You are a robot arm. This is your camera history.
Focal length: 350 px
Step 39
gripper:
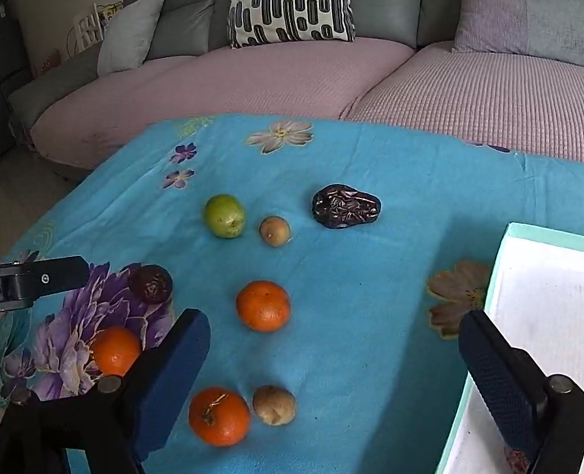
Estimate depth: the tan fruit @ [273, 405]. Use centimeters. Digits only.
17.3
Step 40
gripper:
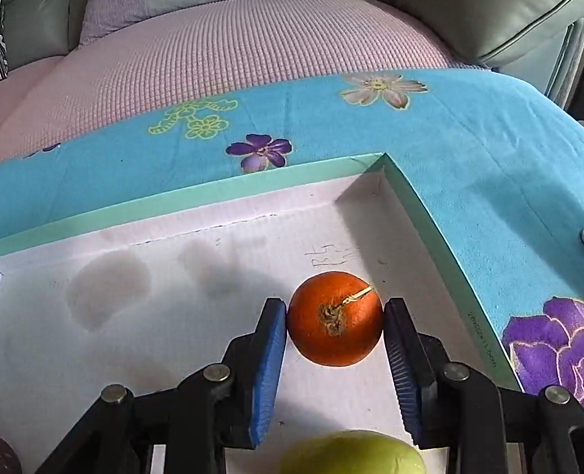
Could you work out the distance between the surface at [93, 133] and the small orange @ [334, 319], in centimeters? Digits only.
30.5
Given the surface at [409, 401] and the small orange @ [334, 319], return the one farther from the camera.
small orange @ [334, 319]
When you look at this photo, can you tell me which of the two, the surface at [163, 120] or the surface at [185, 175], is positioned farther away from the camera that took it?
surface at [163, 120]
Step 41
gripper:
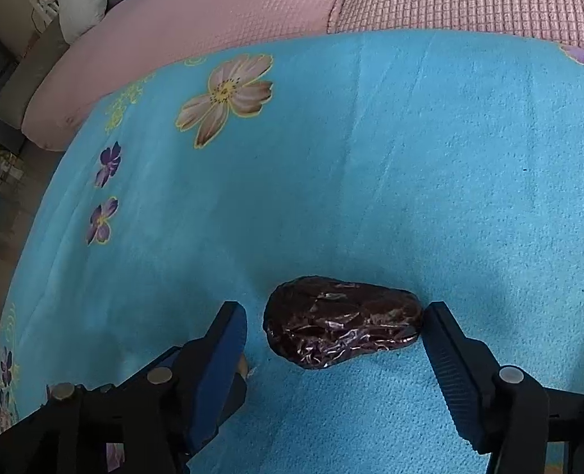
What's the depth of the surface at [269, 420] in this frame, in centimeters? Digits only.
13.2
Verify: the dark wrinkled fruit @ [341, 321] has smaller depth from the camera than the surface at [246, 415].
Yes
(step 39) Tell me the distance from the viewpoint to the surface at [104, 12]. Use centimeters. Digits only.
157.1
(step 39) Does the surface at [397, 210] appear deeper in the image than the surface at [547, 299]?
Yes
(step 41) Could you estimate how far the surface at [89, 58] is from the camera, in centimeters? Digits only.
64.7
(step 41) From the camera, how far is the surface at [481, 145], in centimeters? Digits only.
12.6
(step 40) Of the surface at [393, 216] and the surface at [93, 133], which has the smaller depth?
surface at [393, 216]
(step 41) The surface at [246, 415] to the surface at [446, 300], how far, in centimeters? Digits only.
9.8
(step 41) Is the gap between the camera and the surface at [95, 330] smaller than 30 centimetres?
Yes
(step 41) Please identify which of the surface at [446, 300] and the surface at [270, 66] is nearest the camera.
surface at [446, 300]
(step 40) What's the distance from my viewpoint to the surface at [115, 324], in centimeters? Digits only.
16.4
